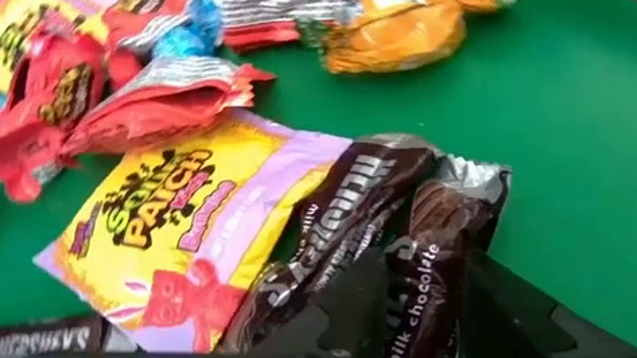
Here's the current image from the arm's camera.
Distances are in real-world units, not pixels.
Operator: how far between the point at (x=613, y=141) and the point at (x=397, y=186)
A rough figure will do.
Robot: The distance is about 0.06 metres.
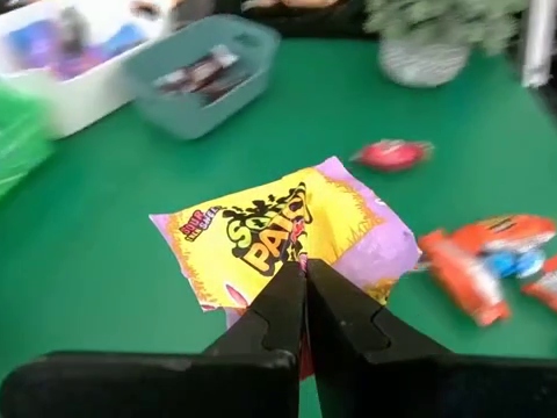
Operator: how far between the point at (x=19, y=28) and the point at (x=65, y=300)
A rough figure will do.
Robot: The distance is about 0.32 metres.
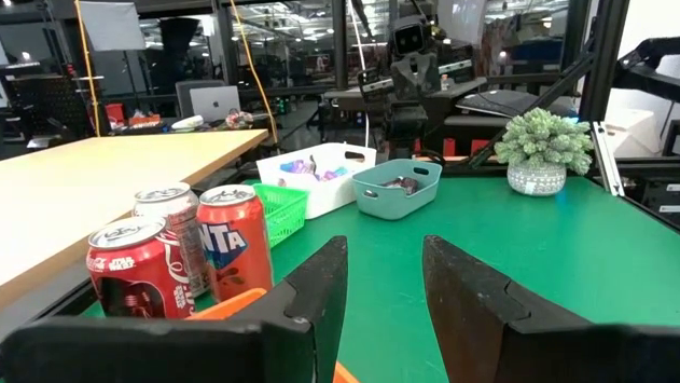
Operator: how far between the point at (x=667, y=177) and the point at (x=475, y=275)
A rough figure will do.
Robot: The distance is about 0.84 metres.
